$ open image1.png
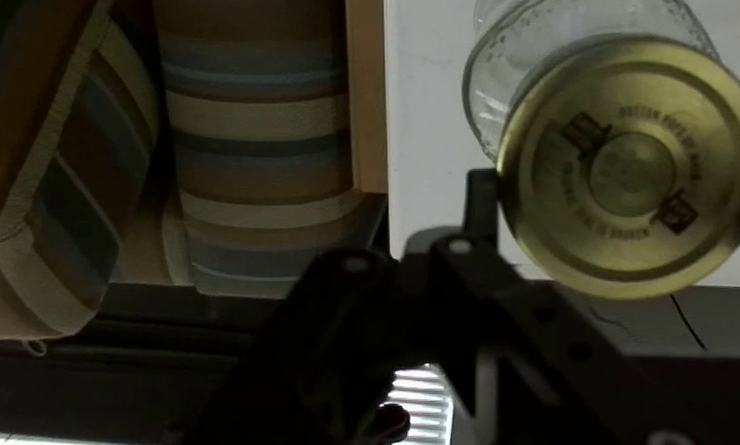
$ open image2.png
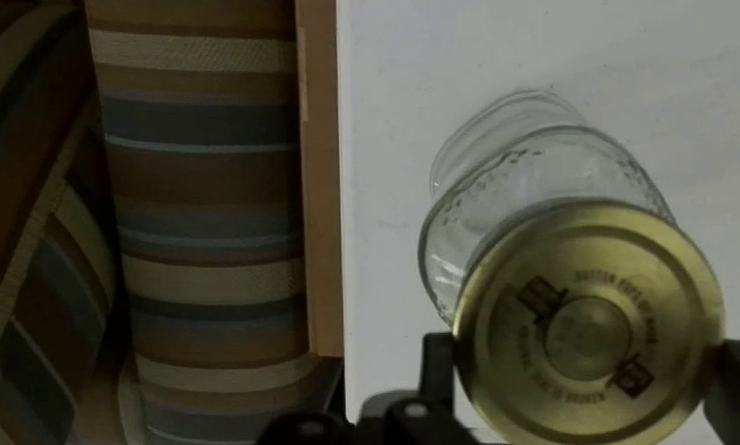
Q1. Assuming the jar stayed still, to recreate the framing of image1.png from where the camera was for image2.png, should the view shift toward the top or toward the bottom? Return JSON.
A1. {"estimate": "toward the bottom"}

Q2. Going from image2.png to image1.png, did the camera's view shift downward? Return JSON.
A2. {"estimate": "yes"}

